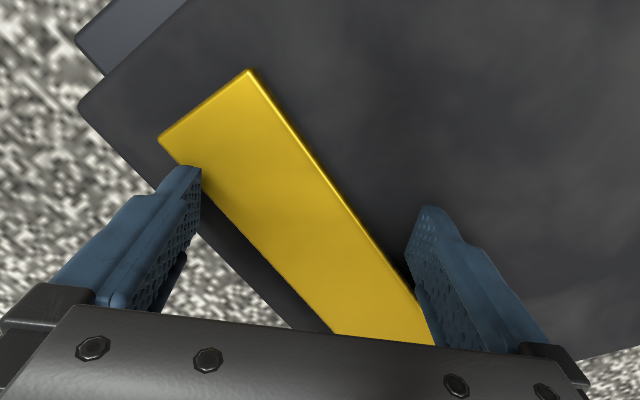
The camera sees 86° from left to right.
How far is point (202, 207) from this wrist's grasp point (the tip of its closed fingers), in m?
0.053

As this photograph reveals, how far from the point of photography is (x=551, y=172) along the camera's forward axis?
0.140 metres

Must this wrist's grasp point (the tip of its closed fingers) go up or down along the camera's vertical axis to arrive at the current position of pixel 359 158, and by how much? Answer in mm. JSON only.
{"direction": "up", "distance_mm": 24}

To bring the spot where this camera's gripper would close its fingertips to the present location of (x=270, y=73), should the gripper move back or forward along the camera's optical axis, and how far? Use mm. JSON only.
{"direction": "back", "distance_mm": 24}

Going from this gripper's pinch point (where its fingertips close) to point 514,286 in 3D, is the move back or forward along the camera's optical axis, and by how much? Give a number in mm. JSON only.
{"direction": "forward", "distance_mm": 19}

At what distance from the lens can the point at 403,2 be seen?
11.4 centimetres

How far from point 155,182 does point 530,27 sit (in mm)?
160

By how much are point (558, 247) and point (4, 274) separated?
0.379 metres

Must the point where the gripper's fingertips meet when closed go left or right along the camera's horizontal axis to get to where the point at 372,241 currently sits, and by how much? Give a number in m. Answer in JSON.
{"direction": "right", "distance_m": 0.028}

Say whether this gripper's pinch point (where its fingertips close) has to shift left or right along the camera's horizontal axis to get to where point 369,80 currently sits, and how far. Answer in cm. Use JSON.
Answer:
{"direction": "right", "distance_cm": 2.2}

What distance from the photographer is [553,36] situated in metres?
0.115

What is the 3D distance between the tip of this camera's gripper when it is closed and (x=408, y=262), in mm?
50

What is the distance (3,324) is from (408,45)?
13.1 centimetres

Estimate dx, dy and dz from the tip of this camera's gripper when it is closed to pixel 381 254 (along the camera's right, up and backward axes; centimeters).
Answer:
(3.2, -1.8, -0.4)

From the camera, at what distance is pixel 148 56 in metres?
0.130

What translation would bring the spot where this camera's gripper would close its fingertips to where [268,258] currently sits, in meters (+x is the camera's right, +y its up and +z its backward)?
(-0.020, -0.021, -0.011)

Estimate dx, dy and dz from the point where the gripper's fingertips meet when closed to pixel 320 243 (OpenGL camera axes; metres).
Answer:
(0.004, -0.013, -0.003)

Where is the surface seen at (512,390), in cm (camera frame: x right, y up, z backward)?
(3.5, -3.5, -6.3)

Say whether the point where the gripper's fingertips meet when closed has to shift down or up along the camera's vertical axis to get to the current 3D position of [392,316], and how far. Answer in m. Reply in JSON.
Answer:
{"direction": "down", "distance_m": 0.053}

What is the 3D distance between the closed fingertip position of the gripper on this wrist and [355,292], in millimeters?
48
